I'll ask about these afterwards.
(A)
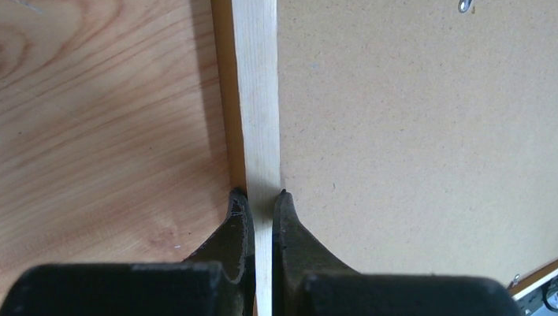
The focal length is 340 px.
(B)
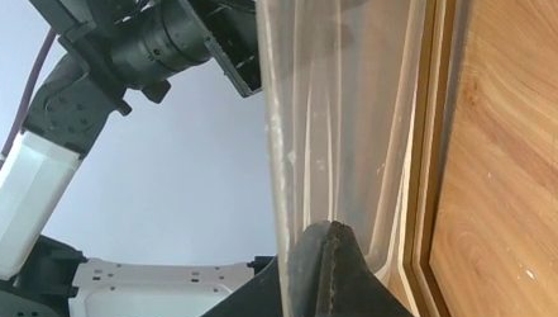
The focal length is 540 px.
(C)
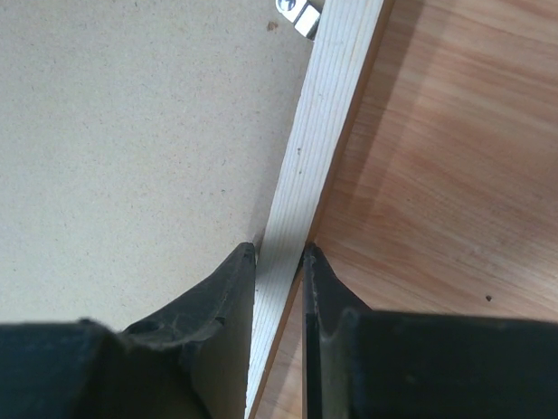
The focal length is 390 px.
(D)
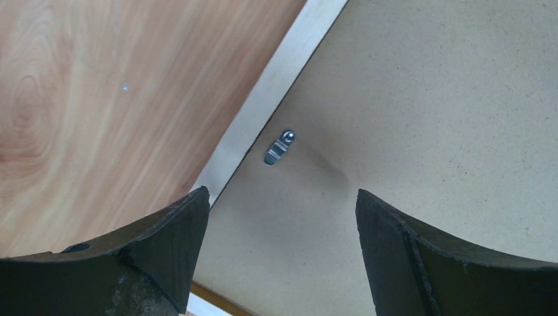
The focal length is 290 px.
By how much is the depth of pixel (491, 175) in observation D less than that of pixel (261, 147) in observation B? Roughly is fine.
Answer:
30 inches
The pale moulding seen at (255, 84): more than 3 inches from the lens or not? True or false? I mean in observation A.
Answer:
True
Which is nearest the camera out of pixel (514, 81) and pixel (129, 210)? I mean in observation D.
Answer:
Pixel (514, 81)
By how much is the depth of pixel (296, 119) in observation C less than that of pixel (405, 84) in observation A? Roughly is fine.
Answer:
2 inches
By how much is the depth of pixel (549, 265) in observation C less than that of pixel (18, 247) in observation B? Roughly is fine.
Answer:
17 inches
